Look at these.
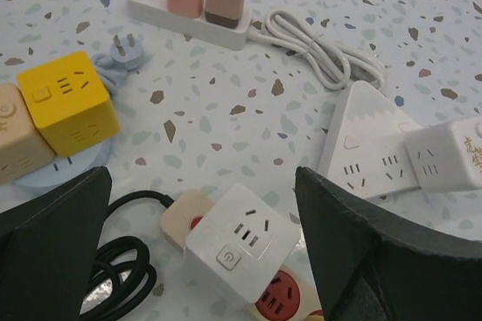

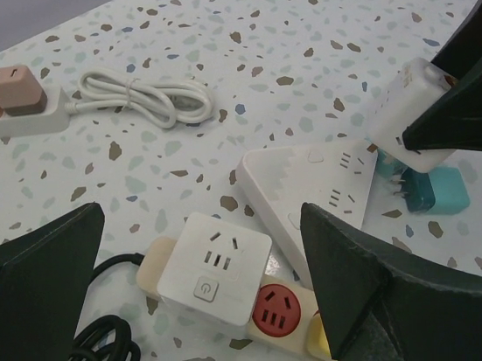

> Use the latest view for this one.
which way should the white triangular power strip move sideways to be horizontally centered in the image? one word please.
left
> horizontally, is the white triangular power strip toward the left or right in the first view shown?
right
